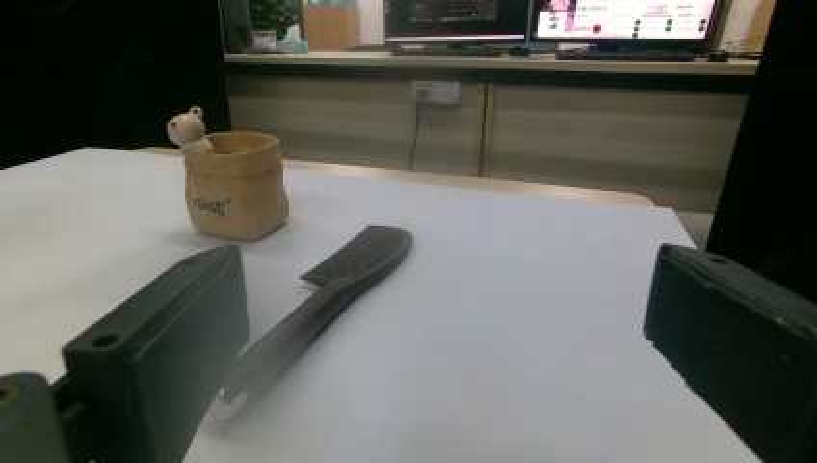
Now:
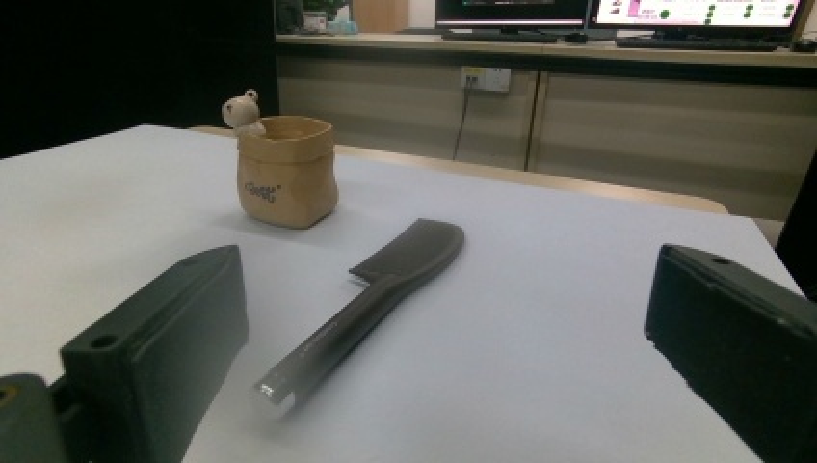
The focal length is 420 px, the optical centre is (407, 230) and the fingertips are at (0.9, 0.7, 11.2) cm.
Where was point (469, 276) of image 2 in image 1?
[417, 276]
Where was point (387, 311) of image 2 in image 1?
[338, 312]
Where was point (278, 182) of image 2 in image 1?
[227, 196]
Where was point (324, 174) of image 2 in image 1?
[274, 186]
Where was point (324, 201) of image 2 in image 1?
[275, 213]
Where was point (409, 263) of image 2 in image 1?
[359, 266]
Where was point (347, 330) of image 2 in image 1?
[299, 331]
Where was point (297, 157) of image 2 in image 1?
[245, 170]
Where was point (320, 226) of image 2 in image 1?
[272, 237]
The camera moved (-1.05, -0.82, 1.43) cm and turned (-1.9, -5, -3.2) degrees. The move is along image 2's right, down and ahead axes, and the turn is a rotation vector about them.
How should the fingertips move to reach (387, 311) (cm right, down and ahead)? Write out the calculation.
Match in image 1: (338, 312)
Lens distortion: small
Without the rotation = (338, 312) rotated by (1.9, 5, 3.2) degrees = (371, 294)
Parallax in y = 294 − 311 = -17 px
Pixels from centre = 294 − 230 = 64 px
Depth = (focal length × move down − pixels from centre × move ahead) / parallax = (420 × (-0.82) − 64 × 1.43) / (-17) = (-344.4 − 91.52) / (-17) = -435.92 / (-17) = 25.6 cm
Right of the camera = (x − centre x) × depth / focal length = (387 − 407) × 25.6 / 420 = -1.2 cm
Down from the camera = (y − centre y) × depth / focal length = (311 − 230) × 25.6 / 420 = 4.9 cm
Offset = (right, down, depth) − fingertips = (-1.2, 4.9, 25.6) − (0.9, 0.7, 11.2) = (-2.1, 4.2, 14.4) cm
Between the fingers? no
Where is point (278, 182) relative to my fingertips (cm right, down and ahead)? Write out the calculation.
Match in image 1: (227, 196)
Lens distortion: small
Without the rotation = (227, 196) rotated by (1.9, 5, 3.2) degrees = (271, 175)
Parallax in x = 271 − 278 = -7 px, too small to triangulate
Estimated depth ≈ 32.7 cm
Right of the camera = (x − centre x) × depth / focal length = (278 − 407) × 32.7 / 420 = -10.0 cm
Down from the camera = (y − centre y) × depth / focal length = (182 − 230) × 32.7 / 420 = -3.7 cm
Offset = (right, down, depth) − fingertips = (-10.0, -3.7, 32.7) − (0.9, 0.7, 11.2) = (-10.9, -4.4, 21.5) cm
Between the fingers? no
